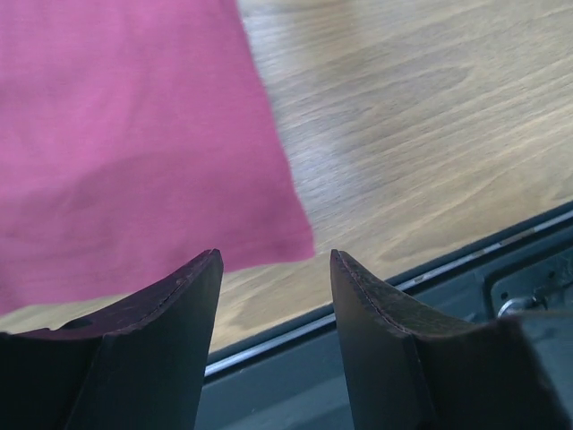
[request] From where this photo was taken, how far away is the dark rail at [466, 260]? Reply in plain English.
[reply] Measured from the camera, the dark rail at [466, 260] is 25.0 centimetres away.
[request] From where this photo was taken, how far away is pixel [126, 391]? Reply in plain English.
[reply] Measured from the camera, pixel [126, 391] is 6.7 centimetres away.
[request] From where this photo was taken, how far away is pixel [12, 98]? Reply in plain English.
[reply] Measured from the camera, pixel [12, 98] is 16.8 centimetres away.
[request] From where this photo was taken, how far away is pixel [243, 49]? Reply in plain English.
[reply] Measured from the camera, pixel [243, 49] is 18.1 centimetres away.
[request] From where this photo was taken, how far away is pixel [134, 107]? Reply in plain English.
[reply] Measured from the camera, pixel [134, 107] is 17.9 centimetres away.
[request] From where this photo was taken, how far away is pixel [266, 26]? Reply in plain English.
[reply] Measured from the camera, pixel [266, 26] is 18.0 centimetres away.
